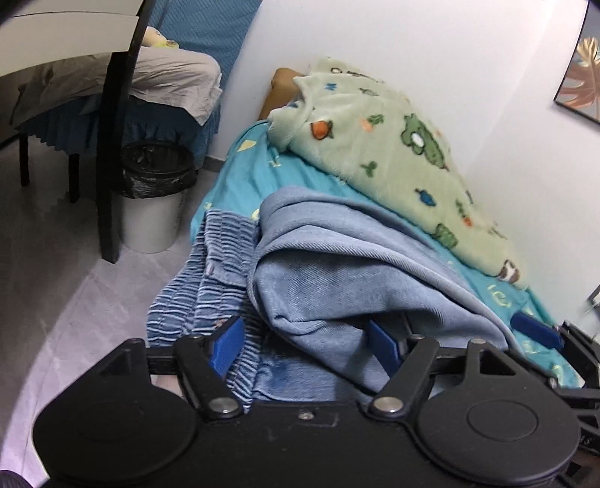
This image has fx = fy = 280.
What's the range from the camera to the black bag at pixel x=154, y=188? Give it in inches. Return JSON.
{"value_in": 22.6}
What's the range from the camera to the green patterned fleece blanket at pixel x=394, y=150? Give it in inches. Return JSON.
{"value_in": 23.9}
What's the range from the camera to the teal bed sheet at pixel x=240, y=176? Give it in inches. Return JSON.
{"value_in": 18.6}
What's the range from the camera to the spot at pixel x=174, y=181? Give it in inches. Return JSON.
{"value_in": 23.9}
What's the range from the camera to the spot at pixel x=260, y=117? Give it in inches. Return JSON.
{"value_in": 38.7}
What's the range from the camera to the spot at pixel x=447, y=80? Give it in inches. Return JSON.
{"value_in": 37.2}
